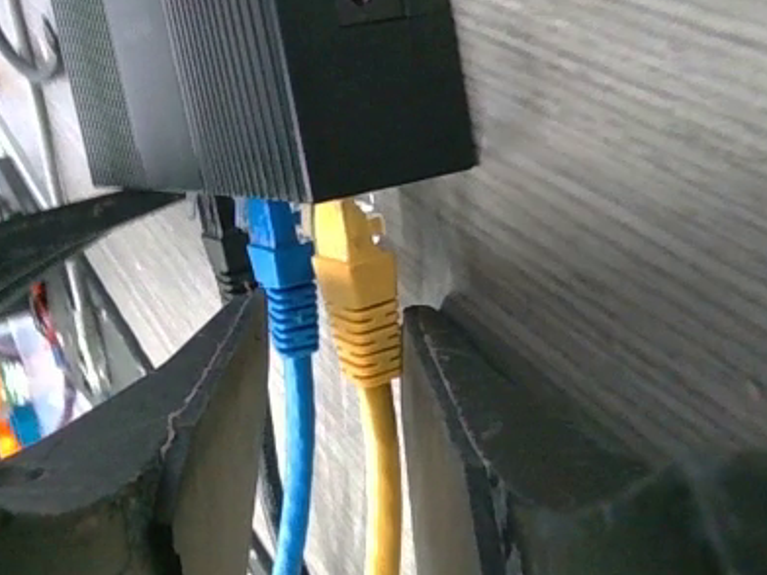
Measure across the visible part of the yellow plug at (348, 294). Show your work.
True size ≈ 1.2 cm
Edges: (324, 299), (395, 285)
Size in pixels = sqrt((395 - 324)^2 + (299 - 285)^2) = 72 px
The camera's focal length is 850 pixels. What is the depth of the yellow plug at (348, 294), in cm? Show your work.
Distance from the camera = focal length * true size / size in pixels = 850 * 1.2 / 72 = 14.2 cm
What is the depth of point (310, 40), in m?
0.115
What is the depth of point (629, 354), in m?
0.109
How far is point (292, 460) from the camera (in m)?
0.179
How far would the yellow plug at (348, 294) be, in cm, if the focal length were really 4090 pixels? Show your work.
Distance from the camera = focal length * true size / size in pixels = 4090 * 1.2 / 72 = 68.2 cm
